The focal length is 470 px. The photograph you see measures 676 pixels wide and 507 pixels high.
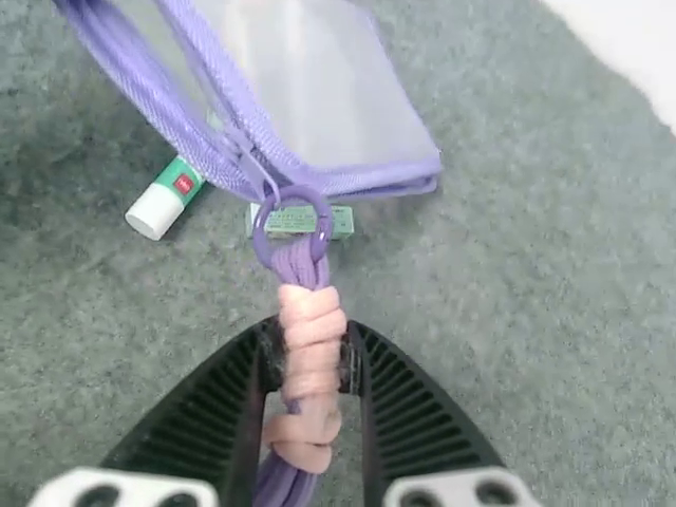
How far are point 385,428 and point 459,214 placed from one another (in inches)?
9.90

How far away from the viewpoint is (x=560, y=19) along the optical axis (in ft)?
1.45

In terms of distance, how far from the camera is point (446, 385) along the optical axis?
28.1 centimetres

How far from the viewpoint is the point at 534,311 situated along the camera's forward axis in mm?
325

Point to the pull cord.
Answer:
(307,307)

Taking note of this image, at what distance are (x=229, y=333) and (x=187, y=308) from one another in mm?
24

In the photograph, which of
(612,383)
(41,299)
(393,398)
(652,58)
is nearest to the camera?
(393,398)

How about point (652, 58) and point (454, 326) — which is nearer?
point (454, 326)

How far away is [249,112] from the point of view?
151 mm

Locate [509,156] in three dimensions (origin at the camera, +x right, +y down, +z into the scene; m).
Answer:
(0.122, -0.074, 0.362)

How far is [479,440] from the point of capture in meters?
0.09

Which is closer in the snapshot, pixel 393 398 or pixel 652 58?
pixel 393 398

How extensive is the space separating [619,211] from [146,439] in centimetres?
40.7

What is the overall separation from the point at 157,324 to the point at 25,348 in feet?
0.18

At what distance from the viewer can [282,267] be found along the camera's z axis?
0.13 m

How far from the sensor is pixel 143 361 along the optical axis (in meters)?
0.23

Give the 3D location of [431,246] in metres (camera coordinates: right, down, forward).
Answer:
(0.054, -0.005, 0.309)

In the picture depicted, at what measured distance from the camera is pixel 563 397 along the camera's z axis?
31.0cm
